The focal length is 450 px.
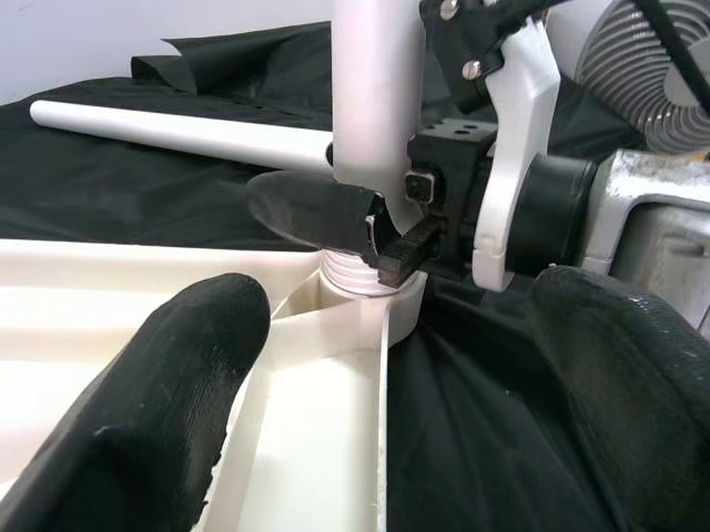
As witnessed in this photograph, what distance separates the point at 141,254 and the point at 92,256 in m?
0.025

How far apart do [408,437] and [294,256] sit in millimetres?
98

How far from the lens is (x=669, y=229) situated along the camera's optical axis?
119 millimetres

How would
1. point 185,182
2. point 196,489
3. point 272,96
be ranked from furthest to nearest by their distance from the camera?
point 272,96 > point 185,182 > point 196,489

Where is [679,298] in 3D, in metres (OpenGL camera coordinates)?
(0.087, -0.009, -0.121)

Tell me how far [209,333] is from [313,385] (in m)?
0.120

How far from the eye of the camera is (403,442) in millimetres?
182

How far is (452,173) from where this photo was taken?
151 millimetres

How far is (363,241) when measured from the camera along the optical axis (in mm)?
157

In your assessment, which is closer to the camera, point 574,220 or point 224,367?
point 224,367

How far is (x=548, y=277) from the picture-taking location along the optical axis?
3.75 inches

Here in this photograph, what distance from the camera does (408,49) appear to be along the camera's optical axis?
0.149m

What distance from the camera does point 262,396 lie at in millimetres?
182

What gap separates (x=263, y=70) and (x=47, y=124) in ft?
0.840

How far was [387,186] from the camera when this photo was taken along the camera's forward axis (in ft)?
0.550

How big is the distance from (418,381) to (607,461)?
134mm

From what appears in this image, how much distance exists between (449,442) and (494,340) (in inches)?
2.41

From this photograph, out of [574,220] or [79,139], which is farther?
[79,139]

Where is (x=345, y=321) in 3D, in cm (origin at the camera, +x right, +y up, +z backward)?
(-0.7, -2.4, -19.4)

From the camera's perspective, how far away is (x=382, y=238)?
15.7 centimetres

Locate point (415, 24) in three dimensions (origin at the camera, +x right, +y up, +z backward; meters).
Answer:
(0.018, 0.079, -0.146)

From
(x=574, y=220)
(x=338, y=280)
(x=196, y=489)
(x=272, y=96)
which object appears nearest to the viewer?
(x=196, y=489)

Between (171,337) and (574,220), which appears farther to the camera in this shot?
(574,220)
